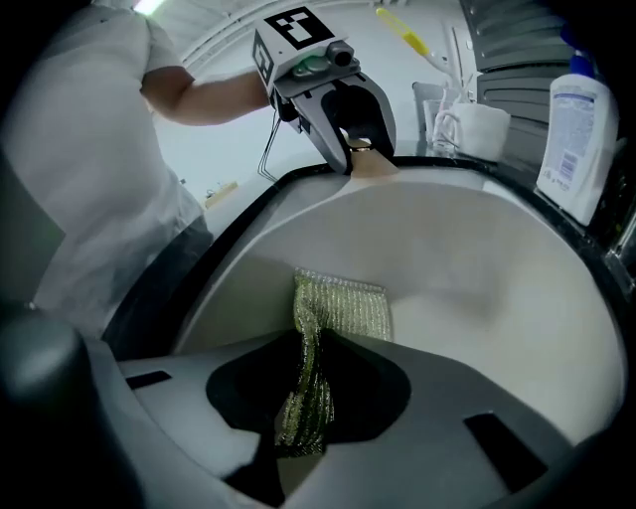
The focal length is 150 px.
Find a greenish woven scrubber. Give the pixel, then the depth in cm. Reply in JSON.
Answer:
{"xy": [333, 311], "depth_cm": 12.1}

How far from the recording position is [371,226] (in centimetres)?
12.6

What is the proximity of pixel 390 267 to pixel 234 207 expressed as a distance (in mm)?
171

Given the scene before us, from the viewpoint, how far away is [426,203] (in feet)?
0.373

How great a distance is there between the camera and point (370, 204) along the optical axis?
12.1cm

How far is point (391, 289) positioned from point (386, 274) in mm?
17

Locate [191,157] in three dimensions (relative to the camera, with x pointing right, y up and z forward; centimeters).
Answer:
(-199.6, 154.8, 174.4)

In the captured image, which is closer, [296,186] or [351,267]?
[351,267]

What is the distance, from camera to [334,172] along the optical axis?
204 mm

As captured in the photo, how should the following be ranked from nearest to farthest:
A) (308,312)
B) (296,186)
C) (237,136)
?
(308,312)
(296,186)
(237,136)

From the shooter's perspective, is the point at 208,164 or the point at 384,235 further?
the point at 208,164

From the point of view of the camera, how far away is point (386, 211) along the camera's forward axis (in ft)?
0.404

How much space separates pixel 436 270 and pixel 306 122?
0.667ft

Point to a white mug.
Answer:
(478, 128)

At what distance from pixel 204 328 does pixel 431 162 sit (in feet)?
1.002

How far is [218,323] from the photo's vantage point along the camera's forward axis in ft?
0.233

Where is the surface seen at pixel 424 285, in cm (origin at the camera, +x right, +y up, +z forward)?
(11.3, -3.3, 13.5)

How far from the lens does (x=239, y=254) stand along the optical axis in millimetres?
93

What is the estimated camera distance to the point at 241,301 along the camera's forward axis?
0.086 m
